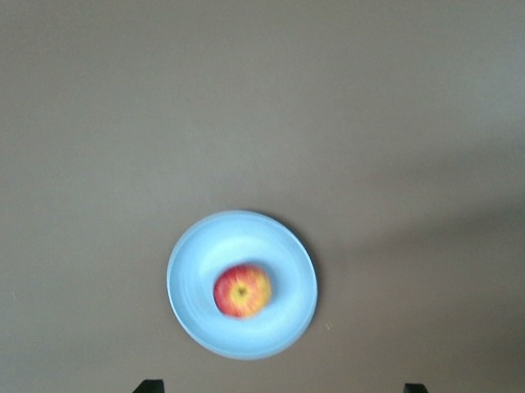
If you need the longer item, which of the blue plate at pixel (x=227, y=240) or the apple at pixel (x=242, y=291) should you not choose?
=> the apple
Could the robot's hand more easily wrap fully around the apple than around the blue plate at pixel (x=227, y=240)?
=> yes
